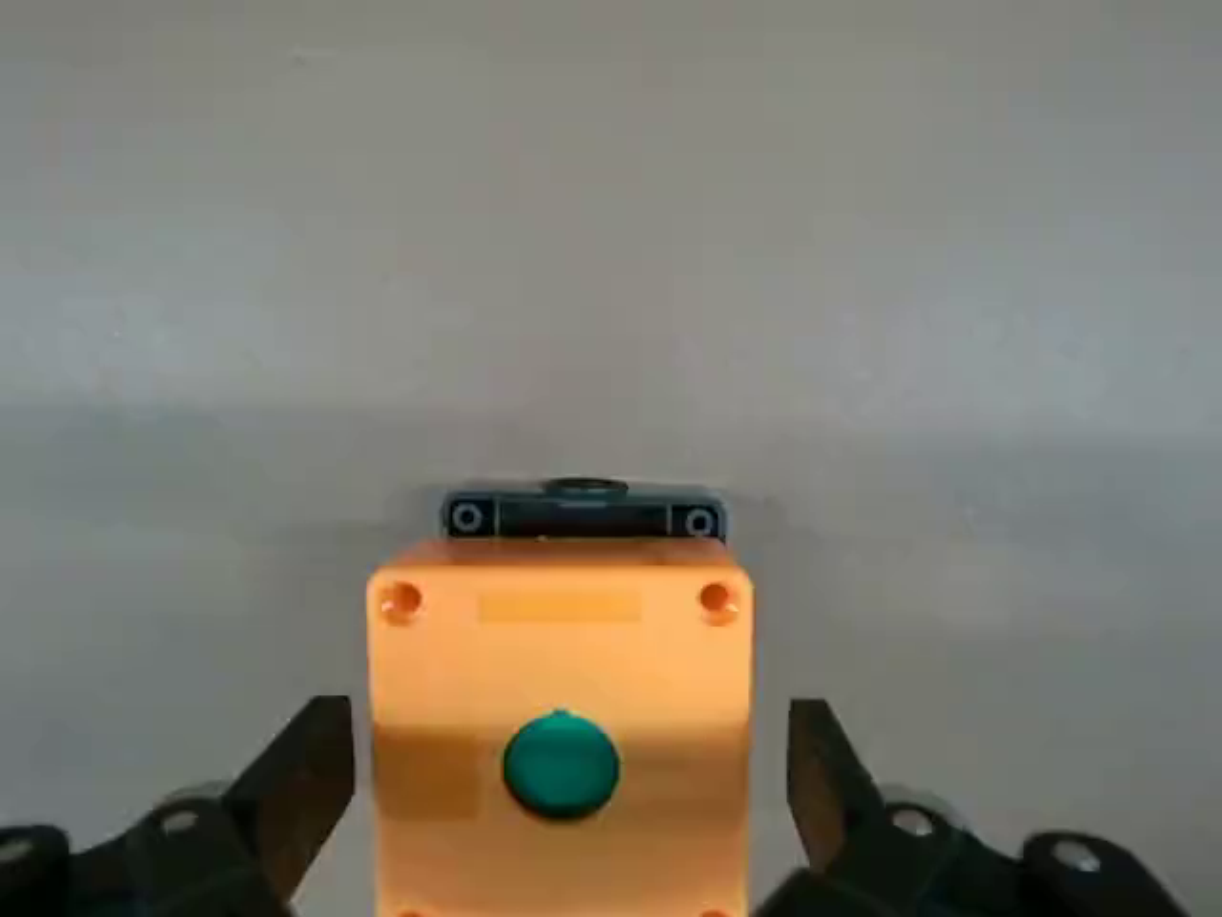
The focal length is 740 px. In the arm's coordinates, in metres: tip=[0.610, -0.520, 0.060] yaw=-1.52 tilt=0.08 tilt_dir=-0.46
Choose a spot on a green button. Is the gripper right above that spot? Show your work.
Green button: at (562, 763)
Going straight down, the gripper lands at: (575, 709)
Error right in the image ≈ -0.001 m
Error up in the image ≈ -0.001 m
Image right, in the arm's axes = (cos(yaw), sin(yaw)) = (cos(-1.52), sin(-1.52)) = (0.051, -0.999)
Image up, in the arm's axes = (-sin(yaw), cos(yaw)) = (0.999, 0.051)
Move = error right × image right + error up × image up = -0.001 × (0.051, -0.999) + (-0.001) × (0.999, 0.051) = (-0.001, 0.001) m
New position = tip + move = (0.610, -0.520) + (-0.001, 0.001) = (0.609, -0.519) m
Length of the move = √((-0.001)² + 0.001²) = 0.001 m
Lined up (within 0.02 m)? 0.001 < 0.02, so yes
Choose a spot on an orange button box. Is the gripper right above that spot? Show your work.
Orange button box: at (558, 633)
Going straight down, the gripper lands at: (575, 709)
Error right in the image ≈ -0.002 m
Error up in the image ≈ 0.023 m
Image right, in the arm's axes = (cos(yaw), sin(yaw)) = (cos(-1.52), sin(-1.52)) = (0.051, -0.999)
Image up, in the arm's axes = (-sin(yaw), cos(yaw)) = (0.999, 0.051)
Move = error right × image right + error up × image up = -0.002 × (0.051, -0.999) + 0.023 × (0.999, 0.051) = (0.023, 0.003) m
New position = tip + move = (0.610, -0.520) + (0.023, 0.003) = (0.633, -0.517) m
Length of the move = √(0.023² + 0.003²) = 0.023 m
Lined up (within 0.02 m)? 0.023 ≥ 0.02, so no
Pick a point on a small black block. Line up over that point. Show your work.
Small black block: at (583, 518)
Going straight down, the gripper lands at: (575, 709)
Error right in the image ≈ 0.002 m
Error up in the image ≈ 0.037 m
Image right, in the arm's axes = (cos(yaw), sin(yaw)) = (cos(-1.52), sin(-1.52)) = (0.051, -0.999)
Image up, in the arm's axes = (-sin(yaw), cos(yaw)) = (0.999, 0.051)
Move = error right × image right + error up × image up = 0.002 × (0.051, -0.999) + 0.037 × (0.999, 0.051) = (0.037, 0.000) m
New position = tip + move = (0.610, -0.520) + (0.037, 0.000) = (0.647, -0.520) m
Length of the move = √(0.037² + 0.000²) = 0.037 m
Lined up already (within 0.02 m)? 0.037 ≥ 0.02, so no
